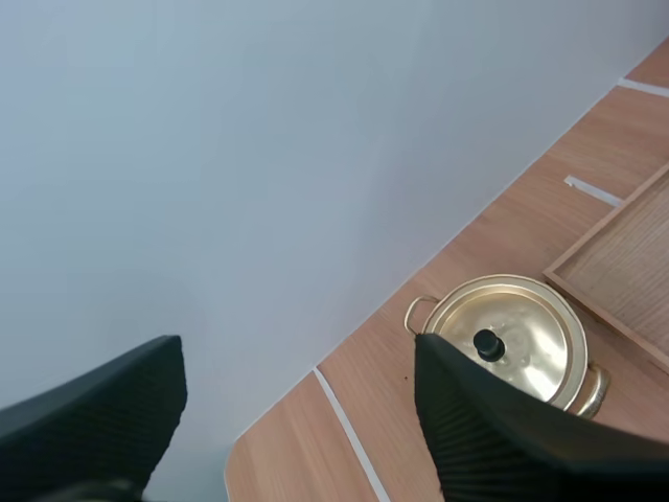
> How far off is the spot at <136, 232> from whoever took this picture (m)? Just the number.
0.389
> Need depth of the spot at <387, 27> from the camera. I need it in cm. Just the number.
39.0
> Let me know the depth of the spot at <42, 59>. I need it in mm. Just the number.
291
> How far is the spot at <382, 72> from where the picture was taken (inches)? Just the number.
16.2
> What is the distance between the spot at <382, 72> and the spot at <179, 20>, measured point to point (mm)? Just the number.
195
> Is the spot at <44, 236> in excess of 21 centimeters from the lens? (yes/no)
Yes.
